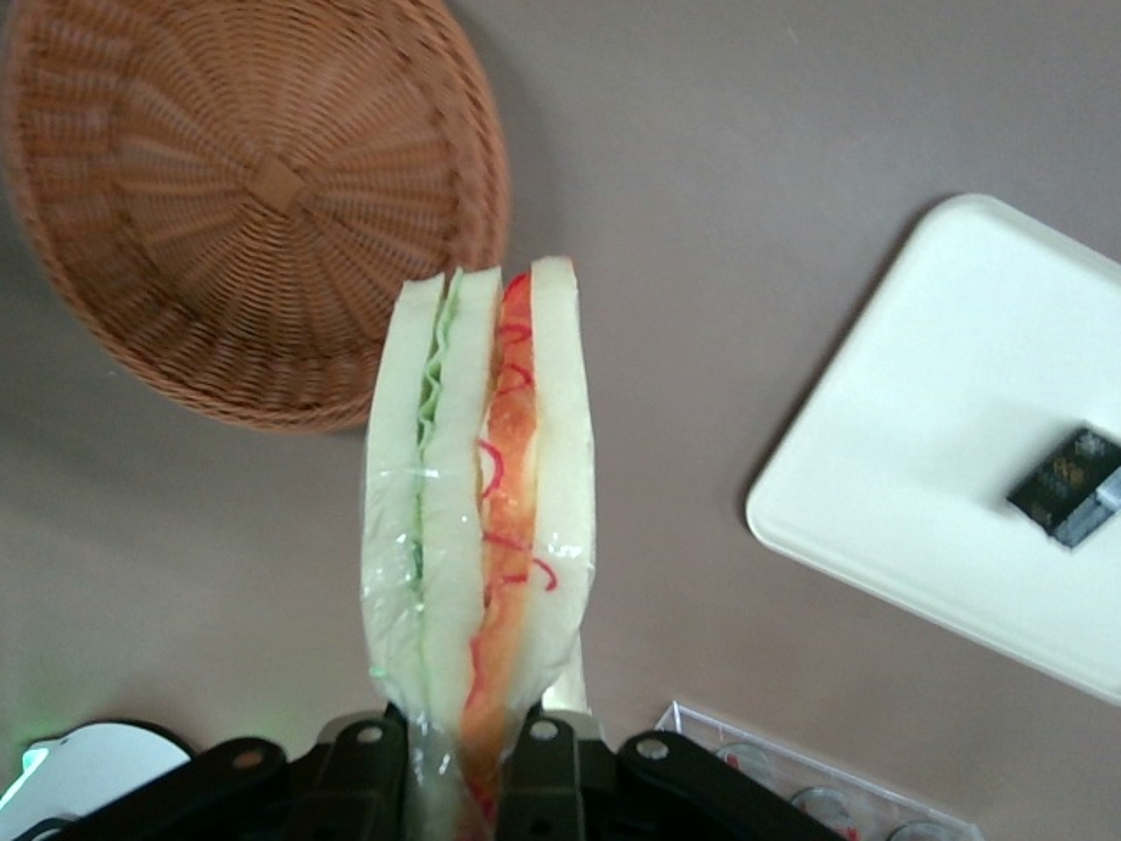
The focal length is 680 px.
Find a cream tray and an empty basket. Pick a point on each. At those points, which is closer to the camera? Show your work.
Cream tray: at (946, 454), depth ~ 47.7 cm
Empty basket: at (246, 191), depth ~ 42.6 cm
Comparison: 42.6 < 47.7
Answer: empty basket
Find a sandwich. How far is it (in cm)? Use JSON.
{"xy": [482, 508], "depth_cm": 13.5}
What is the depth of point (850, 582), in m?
0.518
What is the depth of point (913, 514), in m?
0.495
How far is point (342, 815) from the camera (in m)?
0.088
